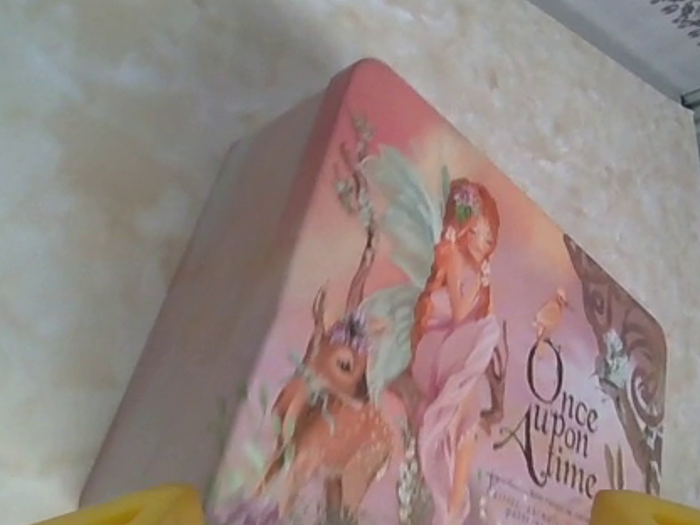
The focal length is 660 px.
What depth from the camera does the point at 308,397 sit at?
0.190m

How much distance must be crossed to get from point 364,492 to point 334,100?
128 mm

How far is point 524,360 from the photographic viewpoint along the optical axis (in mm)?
265

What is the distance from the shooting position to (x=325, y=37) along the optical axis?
0.345 metres

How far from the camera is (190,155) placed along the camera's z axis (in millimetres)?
279

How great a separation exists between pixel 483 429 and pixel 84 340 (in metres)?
0.146

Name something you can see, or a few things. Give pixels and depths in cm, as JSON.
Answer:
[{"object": "tin", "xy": [436, 376], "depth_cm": 22.8}]

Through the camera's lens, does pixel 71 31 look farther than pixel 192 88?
No

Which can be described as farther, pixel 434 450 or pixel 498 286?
pixel 498 286

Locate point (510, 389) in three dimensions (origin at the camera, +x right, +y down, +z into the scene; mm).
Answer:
(63, 50, 256)

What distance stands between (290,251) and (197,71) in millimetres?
131

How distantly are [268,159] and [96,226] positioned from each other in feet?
0.222

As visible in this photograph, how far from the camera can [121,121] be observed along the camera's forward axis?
0.860 ft

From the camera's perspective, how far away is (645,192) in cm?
57.9

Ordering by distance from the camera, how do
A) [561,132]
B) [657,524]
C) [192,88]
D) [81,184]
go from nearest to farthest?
[657,524] → [81,184] → [192,88] → [561,132]

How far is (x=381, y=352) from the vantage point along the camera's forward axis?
0.697ft

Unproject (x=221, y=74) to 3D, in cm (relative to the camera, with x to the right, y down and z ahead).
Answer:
(-5.6, -8.3, 29.8)

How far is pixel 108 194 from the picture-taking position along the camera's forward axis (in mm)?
253
